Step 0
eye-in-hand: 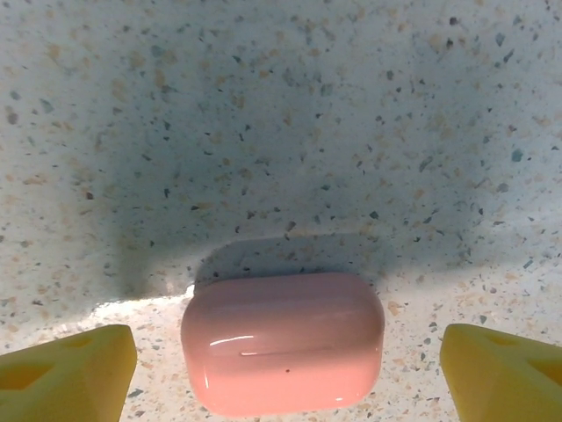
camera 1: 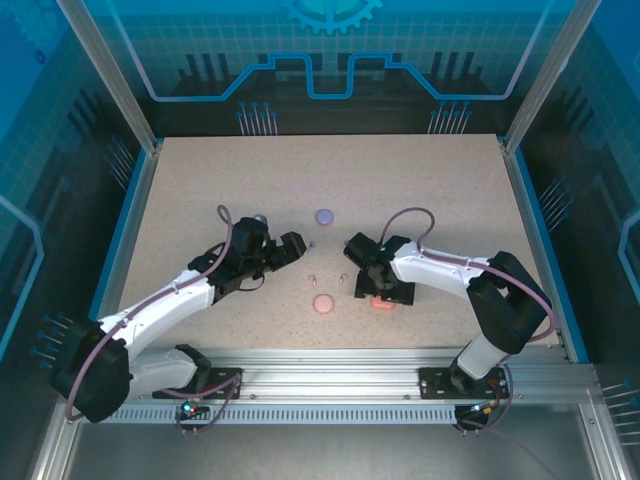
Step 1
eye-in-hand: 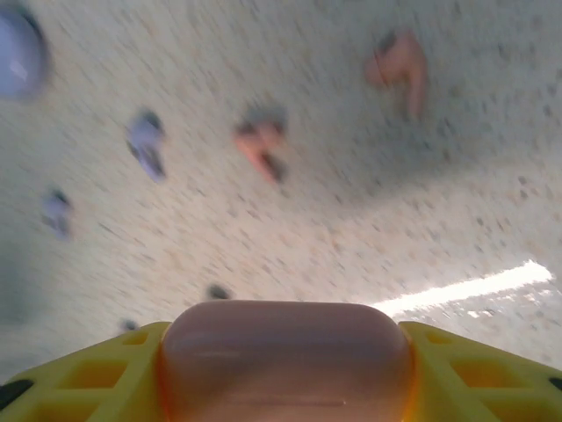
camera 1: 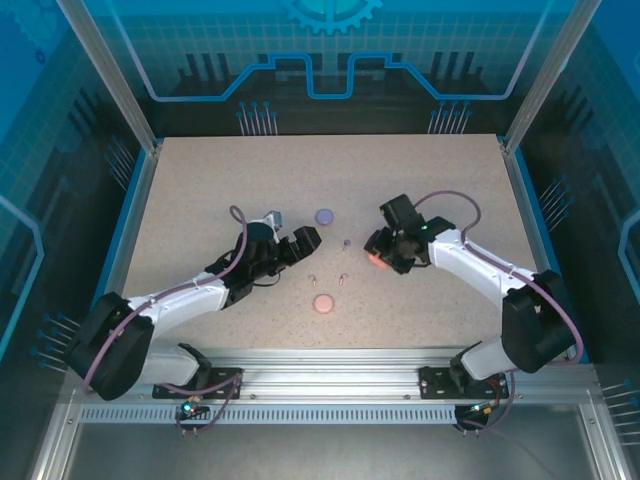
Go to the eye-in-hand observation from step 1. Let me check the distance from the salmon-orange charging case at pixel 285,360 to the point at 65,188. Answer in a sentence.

The distance from the salmon-orange charging case at pixel 285,360 to the point at 65,188 is 216 mm.

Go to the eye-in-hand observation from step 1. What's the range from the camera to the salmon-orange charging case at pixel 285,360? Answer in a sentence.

From where the picture was taken, the salmon-orange charging case at pixel 285,360 is about 69 mm away.

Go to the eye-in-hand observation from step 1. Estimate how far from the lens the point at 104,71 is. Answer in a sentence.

The picture puts the point at 104,71 at a depth of 187 mm.

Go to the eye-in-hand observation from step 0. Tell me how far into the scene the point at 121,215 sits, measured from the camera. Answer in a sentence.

The point at 121,215 lies at roughly 100 mm from the camera.

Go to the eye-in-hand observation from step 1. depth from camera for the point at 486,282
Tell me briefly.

The depth of the point at 486,282 is 143 mm.

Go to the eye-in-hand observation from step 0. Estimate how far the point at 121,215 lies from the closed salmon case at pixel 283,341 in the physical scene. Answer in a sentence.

The distance from the closed salmon case at pixel 283,341 to the point at 121,215 is 59 mm.

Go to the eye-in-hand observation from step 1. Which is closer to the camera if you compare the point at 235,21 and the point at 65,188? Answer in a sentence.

Measured from the camera, the closer of the point at 235,21 and the point at 65,188 is the point at 235,21.

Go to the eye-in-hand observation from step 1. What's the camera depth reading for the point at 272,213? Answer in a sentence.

The camera is separated from the point at 272,213 by 172 mm.

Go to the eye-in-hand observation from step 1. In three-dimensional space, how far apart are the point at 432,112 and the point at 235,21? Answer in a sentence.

The distance of the point at 432,112 from the point at 235,21 is about 94 mm.

